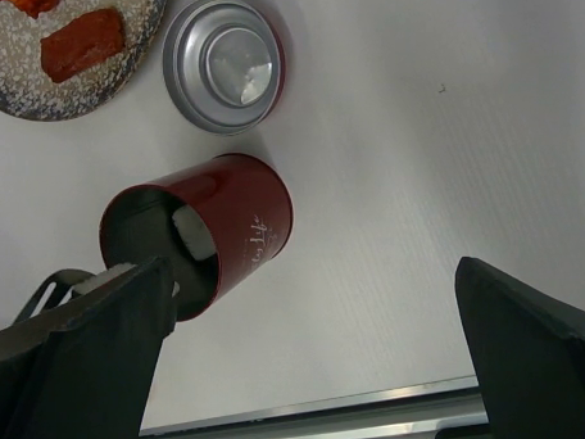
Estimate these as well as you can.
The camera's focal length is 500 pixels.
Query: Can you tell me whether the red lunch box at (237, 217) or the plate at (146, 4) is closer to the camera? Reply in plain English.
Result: It's the red lunch box.
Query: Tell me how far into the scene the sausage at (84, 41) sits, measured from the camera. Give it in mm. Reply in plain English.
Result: About 360 millimetres from the camera.
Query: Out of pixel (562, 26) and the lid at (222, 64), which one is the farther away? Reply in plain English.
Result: The lid at (222, 64) is more distant.
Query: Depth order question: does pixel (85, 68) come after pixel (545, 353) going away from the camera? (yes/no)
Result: Yes.
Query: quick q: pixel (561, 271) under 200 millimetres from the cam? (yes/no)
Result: No.
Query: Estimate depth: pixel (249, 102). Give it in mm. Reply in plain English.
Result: Close to 349 millimetres.
